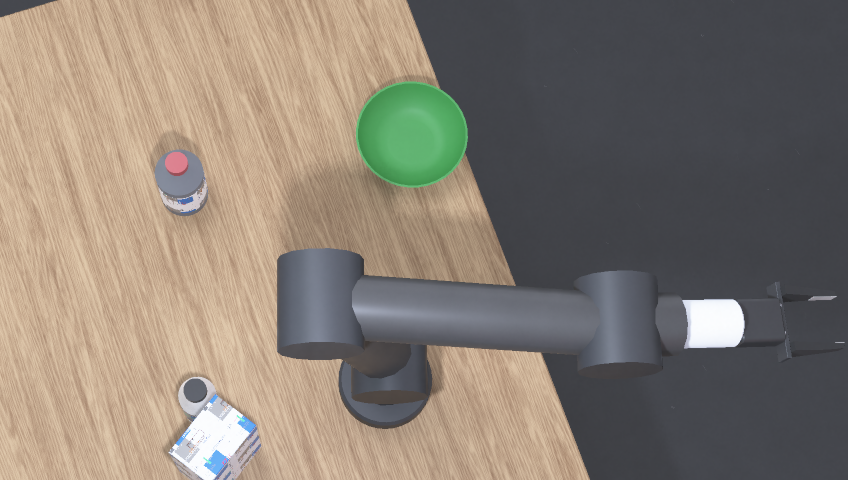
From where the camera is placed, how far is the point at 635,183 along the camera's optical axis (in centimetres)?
342.8

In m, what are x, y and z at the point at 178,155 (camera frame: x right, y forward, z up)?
(-0.328, 2.305, 0.113)

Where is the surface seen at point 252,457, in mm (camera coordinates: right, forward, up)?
(-232, 2339, -295)

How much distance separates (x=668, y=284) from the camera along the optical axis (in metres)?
3.375

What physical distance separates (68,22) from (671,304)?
40.65 inches

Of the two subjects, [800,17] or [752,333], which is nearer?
[752,333]

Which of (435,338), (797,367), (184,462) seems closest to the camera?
(435,338)

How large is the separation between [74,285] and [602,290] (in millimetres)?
819

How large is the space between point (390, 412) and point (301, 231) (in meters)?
0.293

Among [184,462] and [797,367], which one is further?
[797,367]

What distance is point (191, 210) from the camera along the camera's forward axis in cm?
241.0

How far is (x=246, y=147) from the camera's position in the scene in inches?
96.92

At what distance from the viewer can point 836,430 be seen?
3.313 metres

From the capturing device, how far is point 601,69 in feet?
11.451

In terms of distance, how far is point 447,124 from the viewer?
8.110ft

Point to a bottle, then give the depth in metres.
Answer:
(195, 396), 2.229 metres

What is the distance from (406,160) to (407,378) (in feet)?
1.380

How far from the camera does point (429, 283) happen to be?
193.0 centimetres
